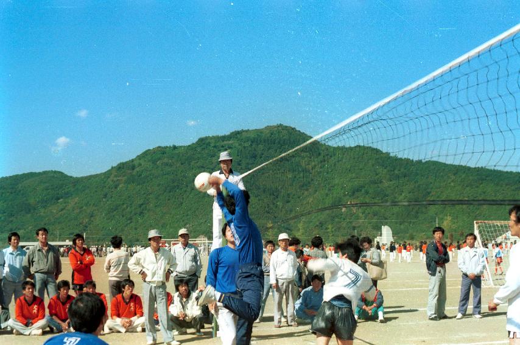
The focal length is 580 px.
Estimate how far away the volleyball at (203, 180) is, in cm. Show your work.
Endpoints: (202, 172), (202, 192)
True size ≈ 21.9 cm
Size in the image = 192 − 172 = 20 px
Depth = focal length × true size ÷ size in the image = 580 × 21.9 ÷ 20 = 635.1 cm
